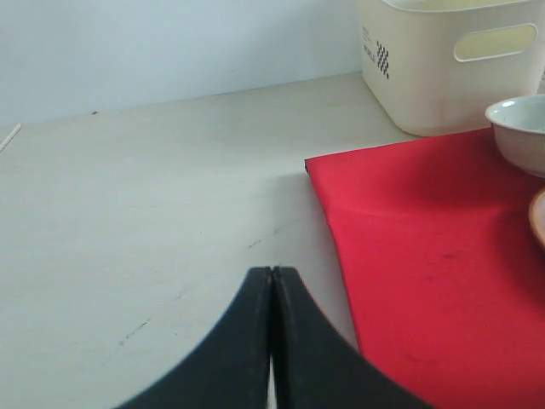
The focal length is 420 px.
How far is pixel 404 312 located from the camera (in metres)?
0.28

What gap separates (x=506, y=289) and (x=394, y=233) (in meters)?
0.09

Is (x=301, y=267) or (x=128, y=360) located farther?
(x=301, y=267)

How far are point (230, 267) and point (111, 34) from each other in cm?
42.2

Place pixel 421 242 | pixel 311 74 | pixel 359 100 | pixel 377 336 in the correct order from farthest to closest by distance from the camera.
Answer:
pixel 311 74 → pixel 359 100 → pixel 421 242 → pixel 377 336

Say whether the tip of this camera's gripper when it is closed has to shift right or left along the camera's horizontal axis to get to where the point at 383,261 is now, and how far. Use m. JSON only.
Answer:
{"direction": "right", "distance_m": 0.085}

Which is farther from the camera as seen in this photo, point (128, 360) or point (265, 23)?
point (265, 23)

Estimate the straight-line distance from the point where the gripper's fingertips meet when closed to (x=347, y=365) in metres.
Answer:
0.05

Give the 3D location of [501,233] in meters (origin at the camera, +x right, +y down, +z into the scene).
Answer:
(0.182, 0.038, 0.335)

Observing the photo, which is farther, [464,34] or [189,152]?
[189,152]

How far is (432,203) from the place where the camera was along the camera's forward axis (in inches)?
14.80

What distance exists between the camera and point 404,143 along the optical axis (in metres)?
0.45

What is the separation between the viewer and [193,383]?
64 mm

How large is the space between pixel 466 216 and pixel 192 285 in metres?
0.24

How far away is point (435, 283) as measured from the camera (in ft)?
0.99

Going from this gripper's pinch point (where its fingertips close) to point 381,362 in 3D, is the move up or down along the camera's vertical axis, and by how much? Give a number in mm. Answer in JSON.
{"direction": "down", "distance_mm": 75}

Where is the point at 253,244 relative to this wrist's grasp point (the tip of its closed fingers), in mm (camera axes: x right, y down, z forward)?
(-18, 21, 262)

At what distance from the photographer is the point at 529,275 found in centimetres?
29.7

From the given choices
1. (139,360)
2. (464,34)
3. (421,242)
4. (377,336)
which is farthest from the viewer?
(464,34)

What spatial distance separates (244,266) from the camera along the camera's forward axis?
1.184ft

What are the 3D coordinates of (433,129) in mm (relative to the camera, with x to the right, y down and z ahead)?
(182, -63, 472)

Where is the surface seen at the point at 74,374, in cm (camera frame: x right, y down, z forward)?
(-13.9, 13.4, 30.0)

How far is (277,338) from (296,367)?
1.12 inches

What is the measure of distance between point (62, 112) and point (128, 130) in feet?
0.47

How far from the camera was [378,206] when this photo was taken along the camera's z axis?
0.38m

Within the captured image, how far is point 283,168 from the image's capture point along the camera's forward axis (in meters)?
0.48

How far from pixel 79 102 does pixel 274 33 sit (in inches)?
12.73
